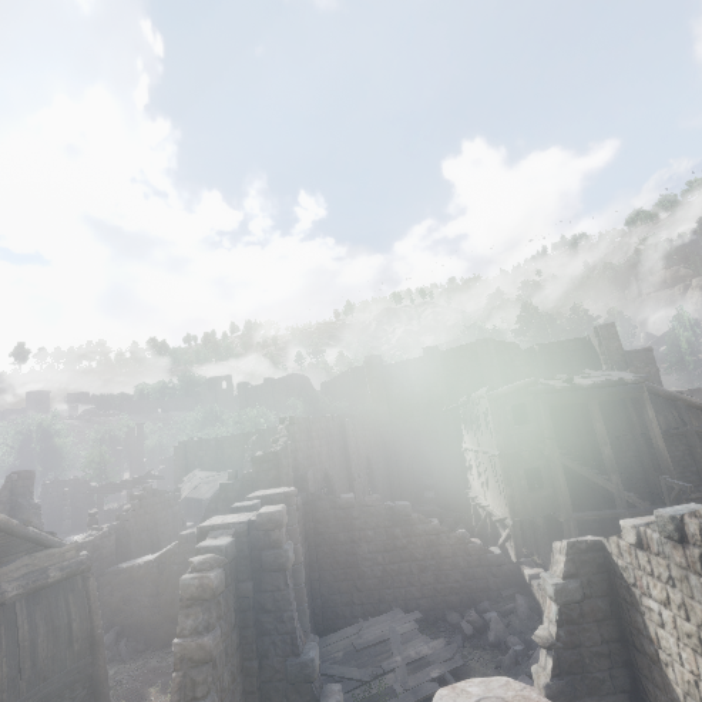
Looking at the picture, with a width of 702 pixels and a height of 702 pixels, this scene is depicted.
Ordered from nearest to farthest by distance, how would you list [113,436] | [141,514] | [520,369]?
1. [141,514]
2. [520,369]
3. [113,436]

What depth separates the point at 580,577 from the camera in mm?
11134

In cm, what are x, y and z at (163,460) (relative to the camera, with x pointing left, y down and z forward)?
(2265, 1321, 5540)

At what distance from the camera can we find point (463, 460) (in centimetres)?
3621

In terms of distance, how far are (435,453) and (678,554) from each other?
2894 centimetres

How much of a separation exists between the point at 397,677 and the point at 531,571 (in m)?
6.85

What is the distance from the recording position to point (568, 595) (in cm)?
1104

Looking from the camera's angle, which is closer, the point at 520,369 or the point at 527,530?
the point at 527,530

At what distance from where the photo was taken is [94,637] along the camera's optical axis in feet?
41.2

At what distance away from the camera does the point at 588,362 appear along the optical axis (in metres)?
43.1

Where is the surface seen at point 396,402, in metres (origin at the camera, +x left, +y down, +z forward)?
(-3.76, 4.27, 38.26)

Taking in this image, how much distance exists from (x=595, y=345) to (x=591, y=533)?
79.7ft

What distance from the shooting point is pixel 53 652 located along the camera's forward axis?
11.5 m

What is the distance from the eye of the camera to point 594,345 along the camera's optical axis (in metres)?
42.2

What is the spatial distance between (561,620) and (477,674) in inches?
260

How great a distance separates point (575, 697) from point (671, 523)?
17.6 feet

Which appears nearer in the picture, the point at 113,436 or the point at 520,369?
the point at 520,369

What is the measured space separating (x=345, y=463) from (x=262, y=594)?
16576mm

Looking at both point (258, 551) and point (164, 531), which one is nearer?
point (258, 551)

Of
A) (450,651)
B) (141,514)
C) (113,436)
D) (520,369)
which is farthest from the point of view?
(113,436)

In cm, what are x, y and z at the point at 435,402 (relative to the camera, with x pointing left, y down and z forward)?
(-672, 412, 3699)

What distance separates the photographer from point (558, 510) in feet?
67.4

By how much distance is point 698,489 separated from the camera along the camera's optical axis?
22022 mm
